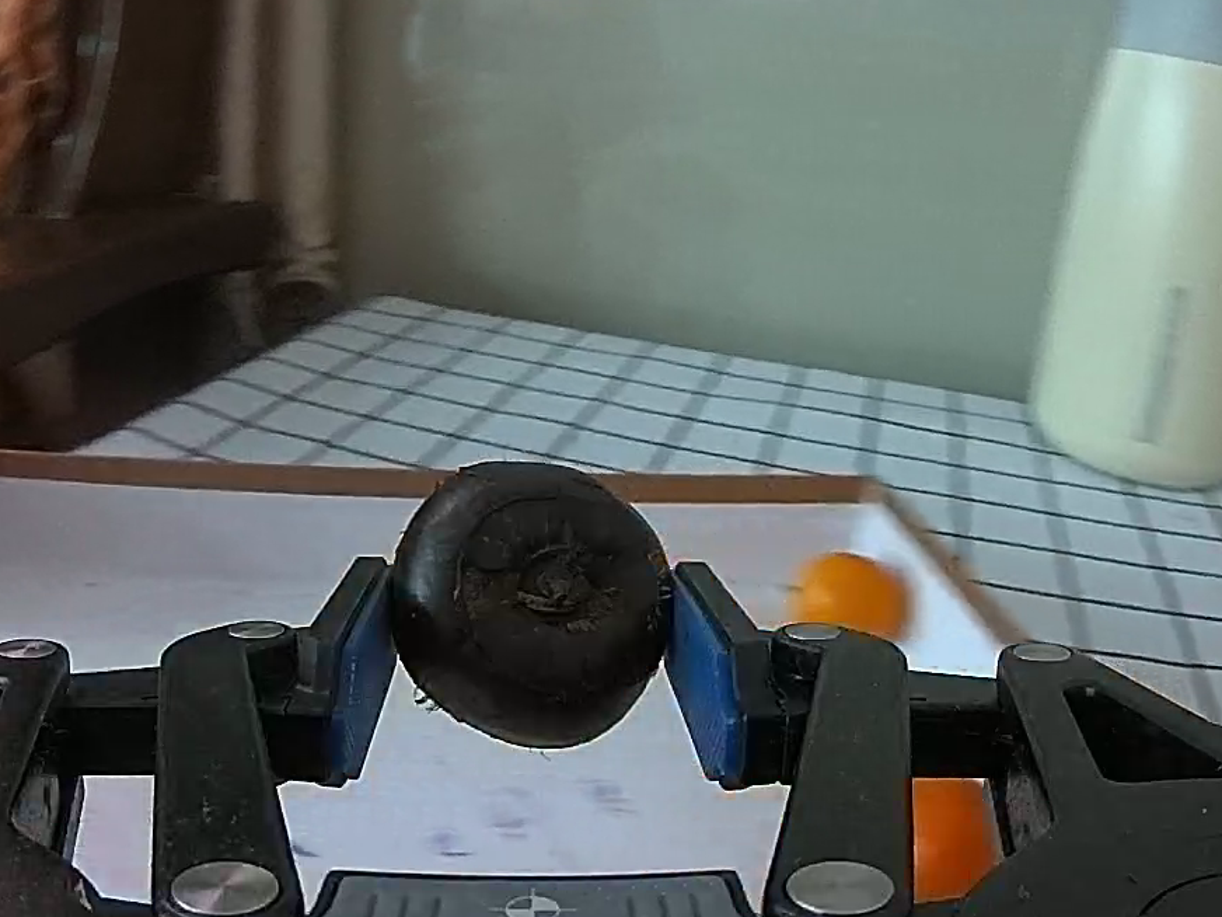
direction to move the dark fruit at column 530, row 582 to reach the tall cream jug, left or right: right
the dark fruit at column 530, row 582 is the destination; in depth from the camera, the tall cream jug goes closer
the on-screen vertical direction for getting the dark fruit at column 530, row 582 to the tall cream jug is up
